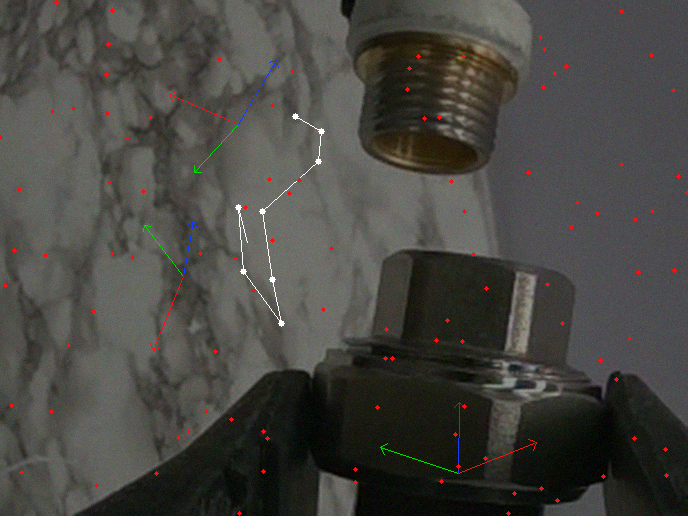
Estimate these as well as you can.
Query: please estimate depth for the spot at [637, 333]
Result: 28.1 in
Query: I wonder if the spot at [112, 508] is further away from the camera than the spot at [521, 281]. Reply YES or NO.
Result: NO
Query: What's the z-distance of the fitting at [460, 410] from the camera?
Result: 4.7 in
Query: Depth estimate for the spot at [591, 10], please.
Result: 30.7 in
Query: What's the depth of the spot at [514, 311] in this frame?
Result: 5.0 in
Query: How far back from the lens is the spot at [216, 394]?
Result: 21.3 in
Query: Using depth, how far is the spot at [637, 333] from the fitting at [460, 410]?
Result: 24.8 in
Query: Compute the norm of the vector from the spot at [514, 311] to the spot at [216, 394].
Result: 16.8 in
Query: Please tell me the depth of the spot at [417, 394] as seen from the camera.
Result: 4.8 in
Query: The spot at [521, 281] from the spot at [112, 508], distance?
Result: 2.3 in
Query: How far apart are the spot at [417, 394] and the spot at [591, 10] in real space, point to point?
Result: 28.3 in
